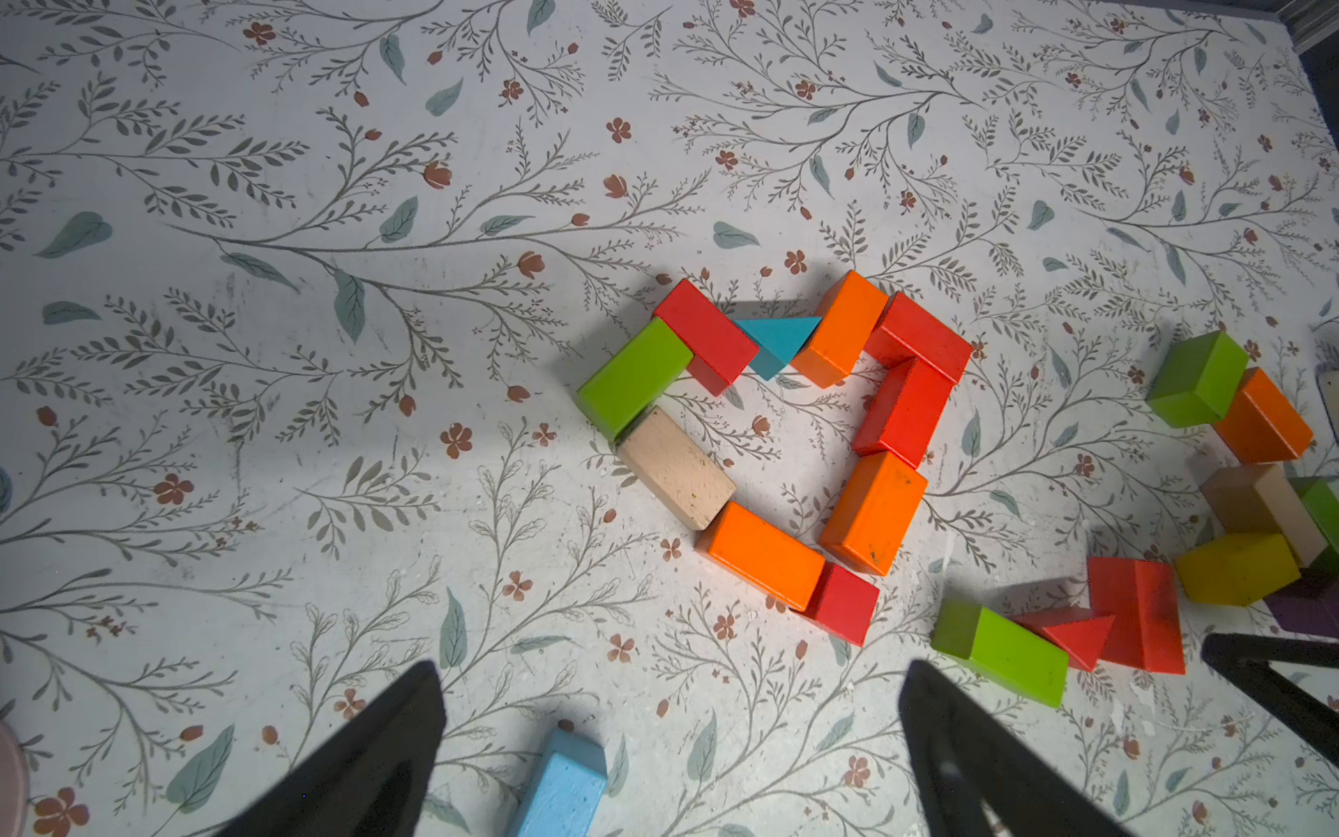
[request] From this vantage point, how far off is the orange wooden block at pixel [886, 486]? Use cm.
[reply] 26.3 centimeters.
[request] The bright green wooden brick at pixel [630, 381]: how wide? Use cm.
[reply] 3.0 centimeters.
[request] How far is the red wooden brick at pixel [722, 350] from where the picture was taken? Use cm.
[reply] 26.1 centimeters.
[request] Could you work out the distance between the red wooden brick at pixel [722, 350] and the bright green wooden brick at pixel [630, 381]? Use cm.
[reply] 5.5 centimeters.
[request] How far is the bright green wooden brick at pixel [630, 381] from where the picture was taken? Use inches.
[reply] 9.7 inches.
